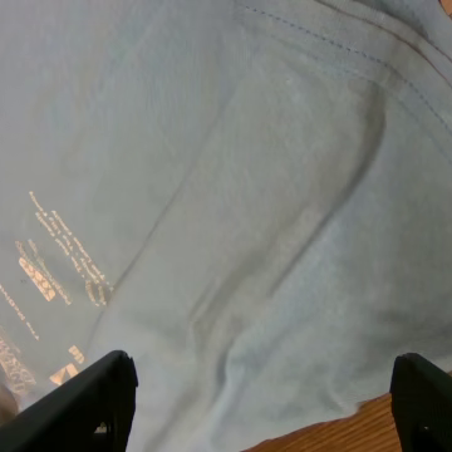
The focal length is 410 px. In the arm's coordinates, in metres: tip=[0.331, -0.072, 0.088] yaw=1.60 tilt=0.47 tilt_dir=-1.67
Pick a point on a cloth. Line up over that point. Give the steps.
Cloth: pixel (254, 192)
Going straight down, the gripper lands at: (366, 232)
Offset right in the image ≈ -0.057 m
Offset up in the image ≈ 0.010 m
Image right, in the arm's axes = (cos(yaw), sin(yaw)) = (cos(1.60), sin(1.60)) = (-0.029, 1.000)
Image up, in the arm's axes = (-sin(yaw), cos(yaw)) = (-1.000, -0.029)
Move = offset right · image right + offset up · image up = -0.057 · (-0.029, 1.000) + 0.010 · (-1.000, -0.029) = (-0.008, -0.057) m
Target = tip + move = (0.331, -0.072) + (-0.008, -0.057) = (0.323, -0.129) m
Length of the move = √((-0.008)² + (-0.057)²) = 0.058 m
Already lined up (within 0.02 m)? 0.058 ≥ 0.02, so no
